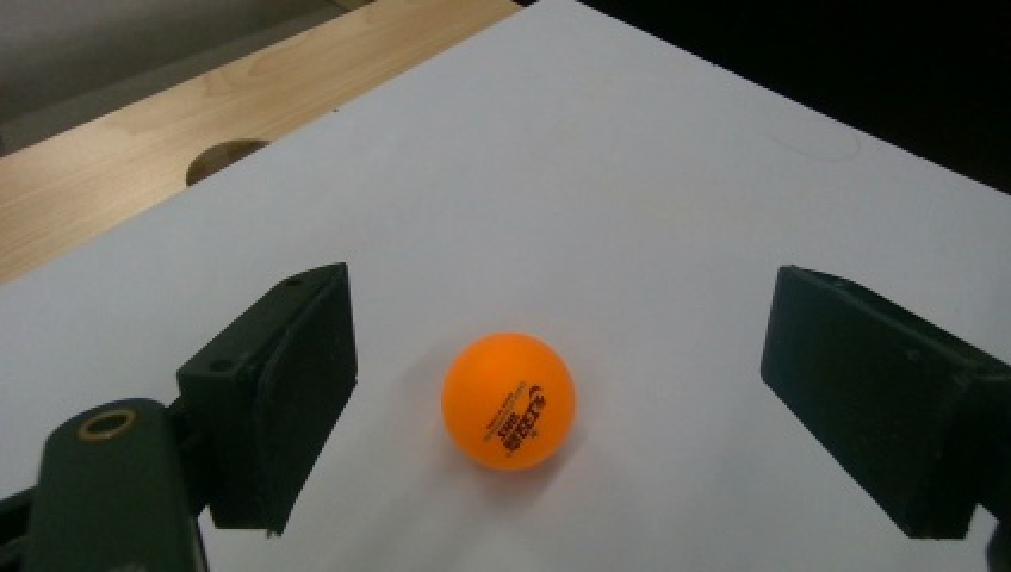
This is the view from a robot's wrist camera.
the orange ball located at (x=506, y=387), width 3.7 cm
